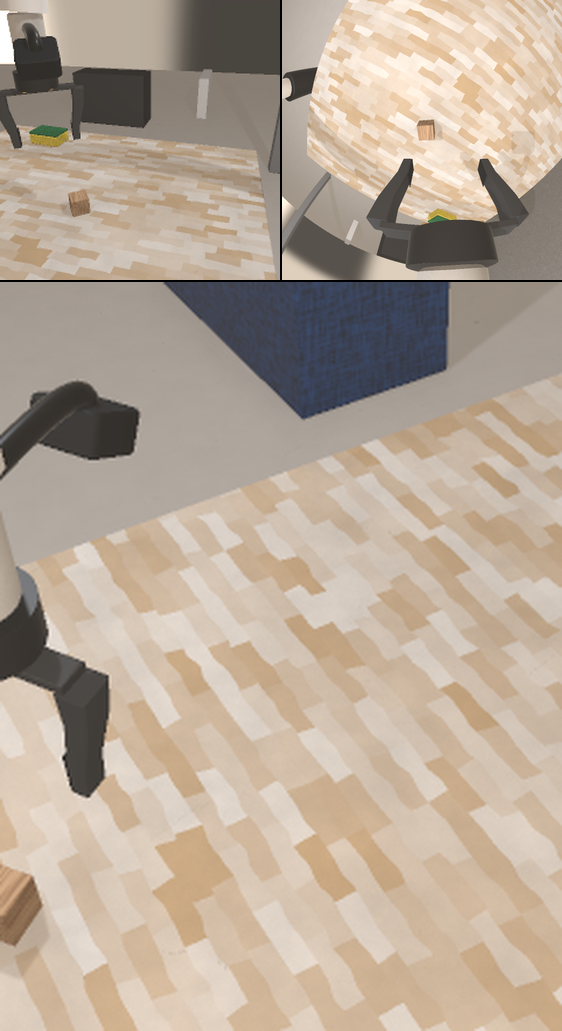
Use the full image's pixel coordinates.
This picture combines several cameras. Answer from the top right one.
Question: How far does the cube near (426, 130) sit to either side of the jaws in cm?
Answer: left: 3.1 cm

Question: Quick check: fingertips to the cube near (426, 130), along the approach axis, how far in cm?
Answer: 11.6 cm

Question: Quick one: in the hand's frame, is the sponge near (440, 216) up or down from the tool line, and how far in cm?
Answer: down: 30.8 cm

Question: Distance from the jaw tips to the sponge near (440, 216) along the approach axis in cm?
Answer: 11.0 cm

